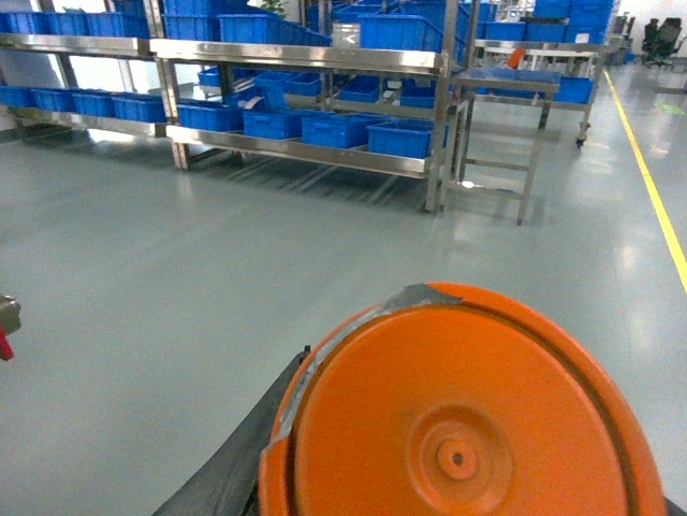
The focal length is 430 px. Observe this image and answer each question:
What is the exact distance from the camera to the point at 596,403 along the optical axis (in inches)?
2.86

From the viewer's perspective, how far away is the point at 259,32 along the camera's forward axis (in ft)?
8.008

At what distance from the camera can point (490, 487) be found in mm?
75

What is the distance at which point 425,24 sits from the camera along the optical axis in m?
2.134

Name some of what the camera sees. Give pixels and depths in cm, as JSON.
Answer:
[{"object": "orange cap", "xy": [462, 420], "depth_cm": 8.0}]

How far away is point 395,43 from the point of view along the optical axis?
2167mm

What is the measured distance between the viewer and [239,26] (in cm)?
247.3

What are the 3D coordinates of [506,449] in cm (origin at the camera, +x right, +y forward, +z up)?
(2.8, 7.7, -3.2)

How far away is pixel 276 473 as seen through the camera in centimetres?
7.5

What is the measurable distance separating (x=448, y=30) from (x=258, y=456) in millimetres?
2447

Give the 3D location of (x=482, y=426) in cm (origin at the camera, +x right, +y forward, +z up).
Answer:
(2.4, 7.9, -2.9)

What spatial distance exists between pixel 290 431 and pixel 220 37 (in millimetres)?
3047

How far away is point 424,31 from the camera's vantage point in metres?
2.145
